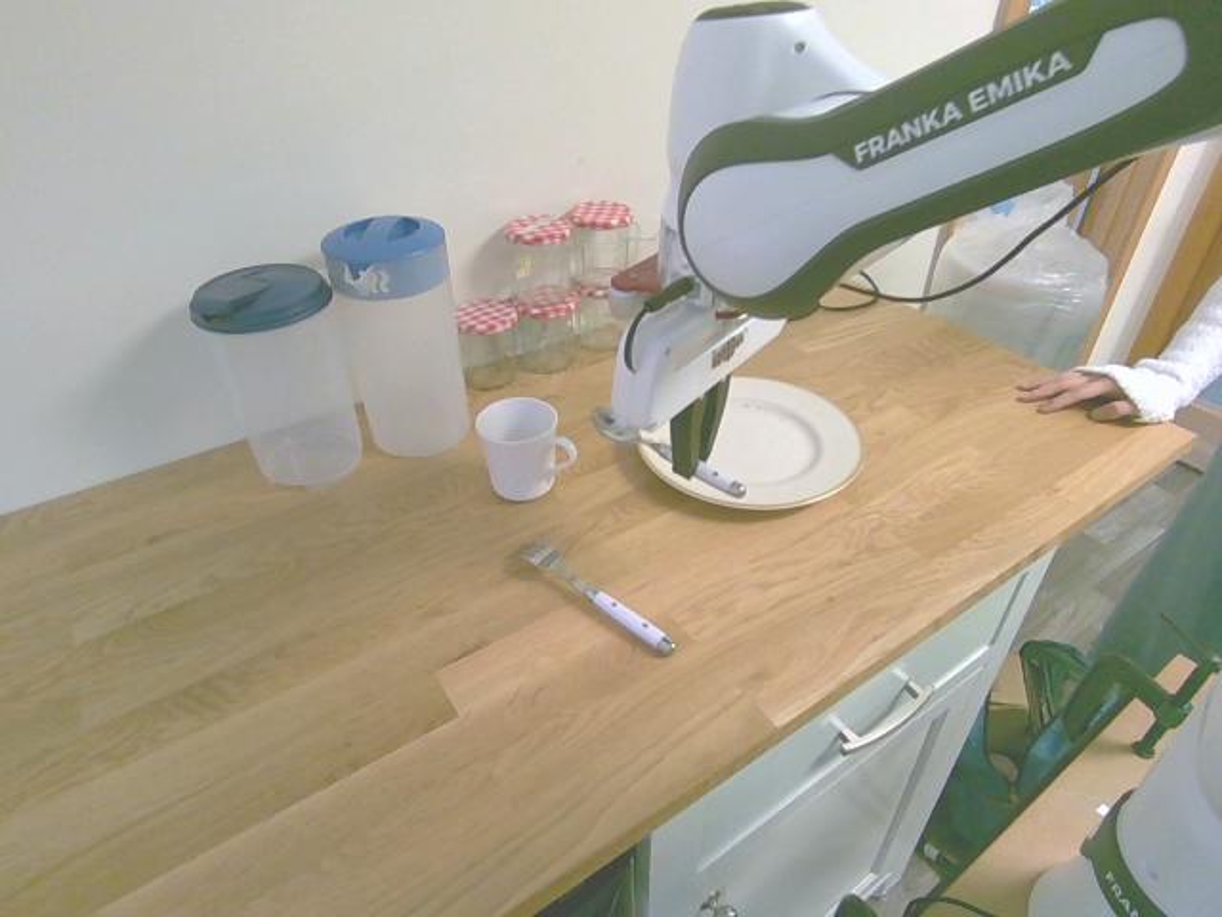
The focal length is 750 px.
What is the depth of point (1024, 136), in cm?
29.2
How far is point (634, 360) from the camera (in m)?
0.500
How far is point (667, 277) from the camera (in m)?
0.527
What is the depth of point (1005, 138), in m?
0.296
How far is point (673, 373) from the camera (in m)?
0.519
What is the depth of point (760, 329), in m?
0.604
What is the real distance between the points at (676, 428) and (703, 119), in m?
0.248
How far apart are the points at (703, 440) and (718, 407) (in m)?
0.030
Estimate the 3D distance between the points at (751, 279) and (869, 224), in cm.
6.3
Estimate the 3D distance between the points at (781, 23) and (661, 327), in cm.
18.4
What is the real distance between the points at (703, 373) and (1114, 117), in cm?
31.0
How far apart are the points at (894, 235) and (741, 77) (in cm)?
15.7
